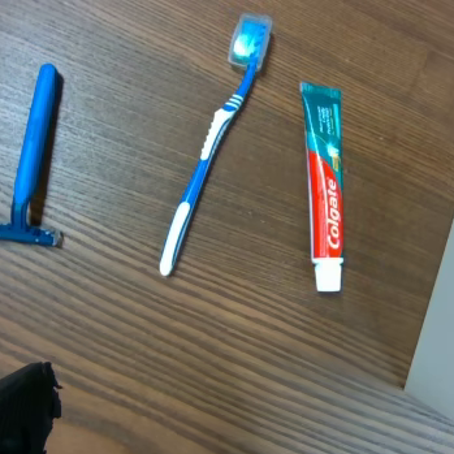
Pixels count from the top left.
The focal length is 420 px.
Operator: Name the side of the teal-and-red toothpaste tube located at 321,98 where the blue razor located at 16,232 isn't, right or left.
Robot: right
Operator: If the blue razor located at 16,232 and the blue-and-white toothbrush located at 253,33 were swept rightward together in the camera's view, which of the blue razor located at 16,232 or the blue-and-white toothbrush located at 253,33 would be at the back, liable to be bumped from behind?
Robot: the blue razor
